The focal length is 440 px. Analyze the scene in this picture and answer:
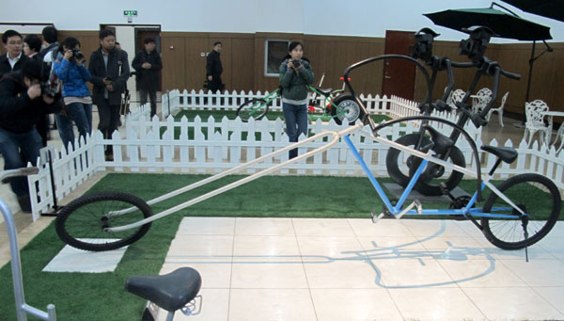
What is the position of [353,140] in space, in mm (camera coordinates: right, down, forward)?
(1060, -291, 6418)

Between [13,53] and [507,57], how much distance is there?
13.7 meters

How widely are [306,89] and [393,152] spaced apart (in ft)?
7.54

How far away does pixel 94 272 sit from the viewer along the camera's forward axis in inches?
130

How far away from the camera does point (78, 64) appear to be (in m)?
5.69

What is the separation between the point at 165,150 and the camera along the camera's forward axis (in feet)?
19.5

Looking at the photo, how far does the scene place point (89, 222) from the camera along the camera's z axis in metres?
3.90

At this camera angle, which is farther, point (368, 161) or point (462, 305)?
point (368, 161)

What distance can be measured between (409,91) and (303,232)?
12.0 metres

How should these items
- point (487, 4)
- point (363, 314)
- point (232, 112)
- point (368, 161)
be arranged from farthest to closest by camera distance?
point (487, 4) > point (232, 112) > point (368, 161) > point (363, 314)

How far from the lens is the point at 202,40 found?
14.2m

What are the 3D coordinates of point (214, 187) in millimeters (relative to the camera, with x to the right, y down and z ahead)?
(-836, 339, 5418)

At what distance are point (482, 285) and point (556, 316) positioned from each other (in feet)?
1.68

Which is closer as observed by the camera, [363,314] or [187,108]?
[363,314]

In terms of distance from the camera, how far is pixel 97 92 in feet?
20.2

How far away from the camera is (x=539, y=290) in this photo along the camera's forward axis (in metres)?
3.31

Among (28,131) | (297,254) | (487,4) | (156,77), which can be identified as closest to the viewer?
(297,254)

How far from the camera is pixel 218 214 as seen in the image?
4.54m

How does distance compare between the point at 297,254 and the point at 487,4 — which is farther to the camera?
the point at 487,4

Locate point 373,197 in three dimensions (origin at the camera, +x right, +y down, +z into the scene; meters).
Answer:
(1.10, 0.44, 5.22)

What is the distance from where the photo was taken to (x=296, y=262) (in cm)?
362

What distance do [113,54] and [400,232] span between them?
4.66 m

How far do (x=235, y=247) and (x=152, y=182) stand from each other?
2.13m
